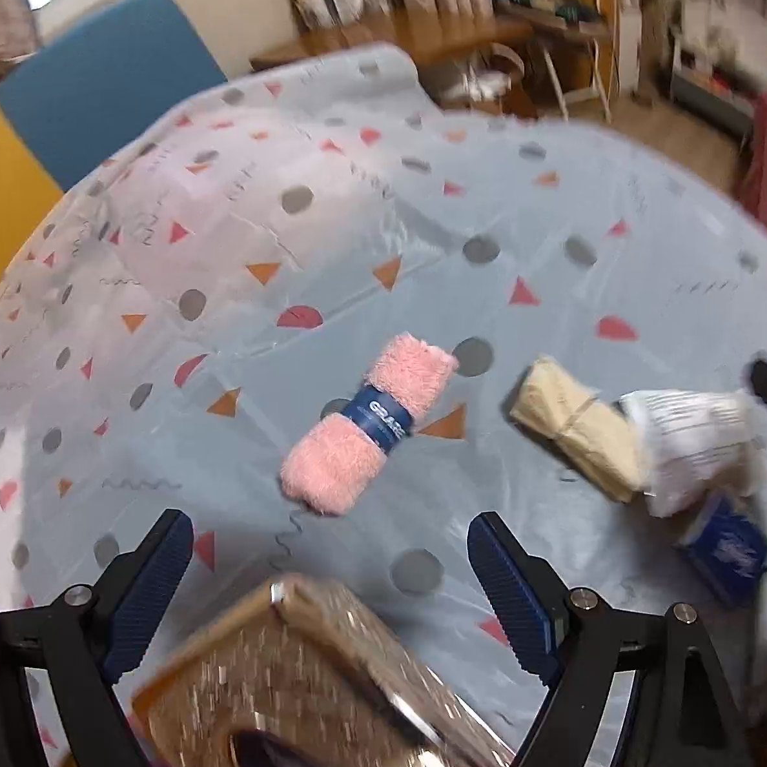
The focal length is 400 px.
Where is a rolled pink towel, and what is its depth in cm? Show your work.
Pixel: (370, 425)
Edges: (304, 500), (428, 344)
Span in the image = sqrt((428 - 304)^2 + (500 - 344)^2) = 199 px
Real span ≈ 12.1 cm
Depth = focal length * real span / span in the image = 400 * 12.1 / 199 = 24.3 cm
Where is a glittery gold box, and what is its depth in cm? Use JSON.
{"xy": [324, 683], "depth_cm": 12.1}
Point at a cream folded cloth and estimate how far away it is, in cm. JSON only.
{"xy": [577, 431], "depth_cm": 20.6}
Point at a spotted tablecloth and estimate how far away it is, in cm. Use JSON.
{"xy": [558, 276], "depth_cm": 27.2}
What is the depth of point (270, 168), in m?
0.348
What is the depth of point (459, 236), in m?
0.305
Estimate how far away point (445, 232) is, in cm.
30.7
